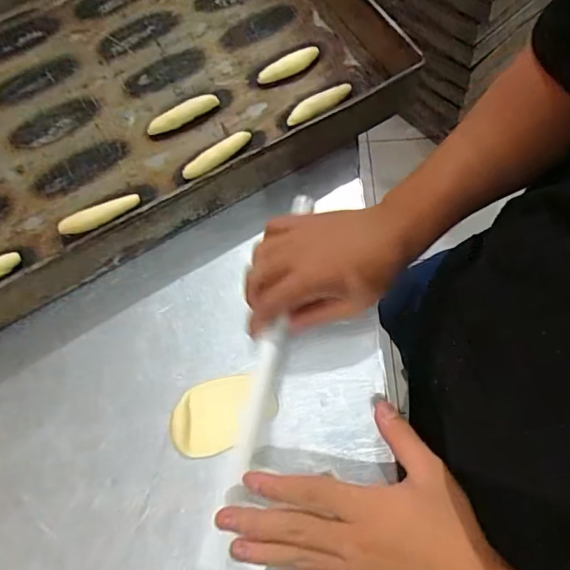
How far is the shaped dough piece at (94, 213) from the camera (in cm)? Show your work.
Edge pixels: (57, 232), (141, 199)
Real span ~ 7.9 cm
Span in pixels = sqrt((141 - 57)**2 + (232 - 199)**2) = 90 px
Focal length ~ 510 px
Distance from the camera = focal length * real span / span in pixels = 510 * 7.9 / 90 = 44.8 cm
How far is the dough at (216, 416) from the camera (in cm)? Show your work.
Edge pixels: (211, 379), (211, 458)
Real span ~ 6.1 cm
Span in pixels = 458 - 379 = 79 px
Distance from the camera = focal length * real span / span in pixels = 510 * 6.1 / 79 = 39.4 cm
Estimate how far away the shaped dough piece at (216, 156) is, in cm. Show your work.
Edge pixels: (182, 178), (252, 133)
Real span ~ 7.7 cm
Span in pixels = sqrt((252 - 182)**2 + (178 - 133)**2) = 83 px
Distance from the camera = focal length * real span / span in pixels = 510 * 7.7 / 83 = 47.3 cm
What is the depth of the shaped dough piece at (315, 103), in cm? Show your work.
Edge pixels: (285, 121), (352, 87)
Real span ~ 7.3 cm
Span in pixels = sqrt((352 - 285)**2 + (121 - 87)**2) = 75 px
Distance from the camera = focal length * real span / span in pixels = 510 * 7.3 / 75 = 49.6 cm
